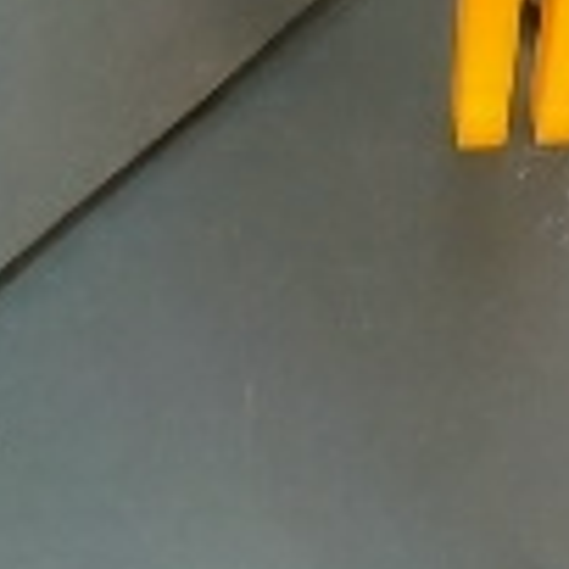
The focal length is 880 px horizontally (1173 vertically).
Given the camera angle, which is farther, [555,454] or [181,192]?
[181,192]

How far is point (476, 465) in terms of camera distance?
296 millimetres

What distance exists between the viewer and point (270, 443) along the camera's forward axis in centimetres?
30.9

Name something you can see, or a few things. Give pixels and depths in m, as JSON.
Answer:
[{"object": "grey floor", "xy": [209, 504], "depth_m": 0.303}]

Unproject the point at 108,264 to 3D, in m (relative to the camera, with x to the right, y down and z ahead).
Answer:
(-0.066, -0.006, 0.345)

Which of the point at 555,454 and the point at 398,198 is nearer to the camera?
the point at 555,454

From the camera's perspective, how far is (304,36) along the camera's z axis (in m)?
0.381

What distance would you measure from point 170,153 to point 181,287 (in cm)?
4.9

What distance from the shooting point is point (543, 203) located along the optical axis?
334mm

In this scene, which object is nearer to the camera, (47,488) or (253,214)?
(47,488)

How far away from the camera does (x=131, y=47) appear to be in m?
0.349

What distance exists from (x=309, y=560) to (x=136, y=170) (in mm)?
140

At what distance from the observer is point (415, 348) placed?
1.038 feet

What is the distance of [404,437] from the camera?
0.303 meters

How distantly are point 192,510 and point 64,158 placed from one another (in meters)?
0.114

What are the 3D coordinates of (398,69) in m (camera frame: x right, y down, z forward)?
(0.049, -0.069, 0.368)

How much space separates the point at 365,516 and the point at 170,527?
0.210 ft

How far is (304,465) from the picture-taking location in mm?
304
